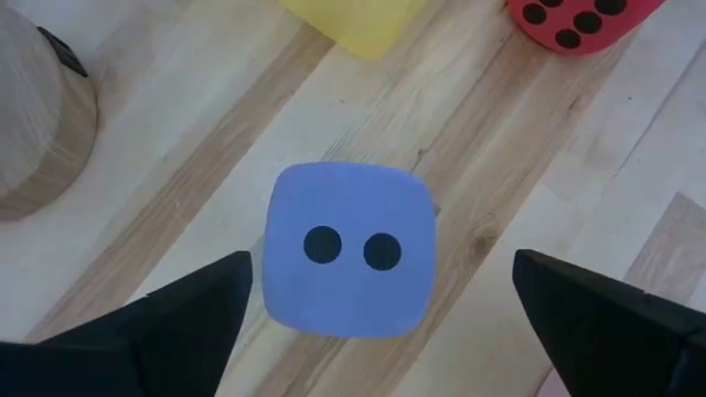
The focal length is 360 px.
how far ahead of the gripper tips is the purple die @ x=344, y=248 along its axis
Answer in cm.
4.8 cm forward.

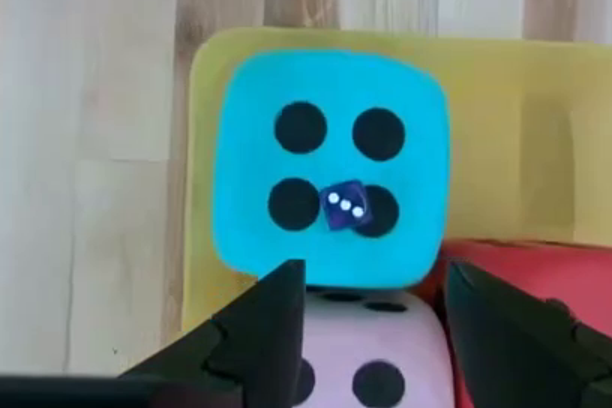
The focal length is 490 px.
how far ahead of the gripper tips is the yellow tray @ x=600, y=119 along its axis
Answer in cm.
14.9 cm forward.

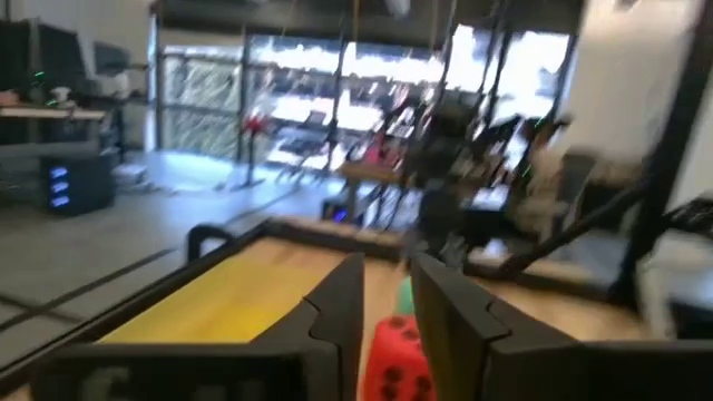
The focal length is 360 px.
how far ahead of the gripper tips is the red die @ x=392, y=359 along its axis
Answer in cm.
16.1 cm forward.

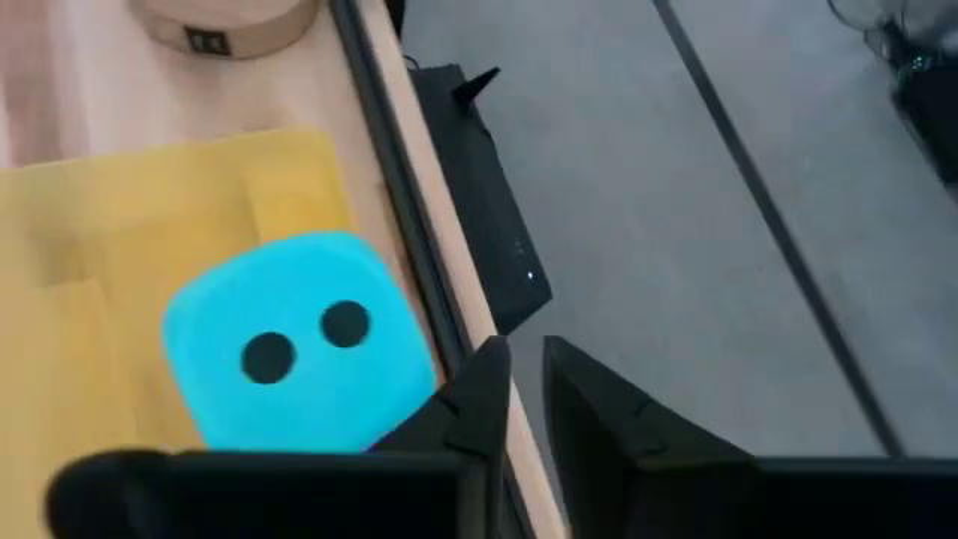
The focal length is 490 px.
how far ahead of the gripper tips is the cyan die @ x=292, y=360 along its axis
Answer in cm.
4.7 cm forward.

